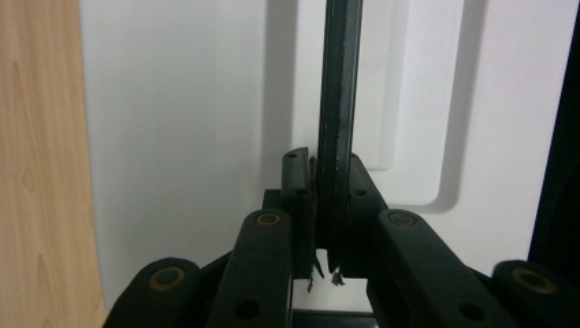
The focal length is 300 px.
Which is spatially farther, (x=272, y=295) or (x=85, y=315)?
(x=85, y=315)

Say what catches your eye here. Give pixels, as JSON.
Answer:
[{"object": "handle", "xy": [339, 103]}, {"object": "white lid", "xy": [185, 123]}]

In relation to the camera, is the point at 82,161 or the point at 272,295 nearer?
the point at 272,295

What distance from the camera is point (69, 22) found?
0.796 ft

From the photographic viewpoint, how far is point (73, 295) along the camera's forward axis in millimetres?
295

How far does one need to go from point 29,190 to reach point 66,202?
3.4 centimetres

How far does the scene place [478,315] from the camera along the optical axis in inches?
1.97

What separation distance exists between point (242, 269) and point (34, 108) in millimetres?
299

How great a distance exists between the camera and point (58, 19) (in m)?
0.242

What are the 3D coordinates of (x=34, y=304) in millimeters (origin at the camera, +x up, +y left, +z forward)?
(-141, 257, 297)

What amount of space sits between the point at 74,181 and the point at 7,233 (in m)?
0.088

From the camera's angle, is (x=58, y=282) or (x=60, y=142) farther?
(x=58, y=282)

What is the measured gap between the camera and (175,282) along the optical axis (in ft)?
0.192

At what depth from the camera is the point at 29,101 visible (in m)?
0.256

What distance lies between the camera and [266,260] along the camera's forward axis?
0.203 ft

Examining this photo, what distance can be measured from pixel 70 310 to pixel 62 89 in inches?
8.64

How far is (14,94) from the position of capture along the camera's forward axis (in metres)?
0.255

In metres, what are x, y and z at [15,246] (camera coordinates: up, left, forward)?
(-0.079, 0.264, 0.284)
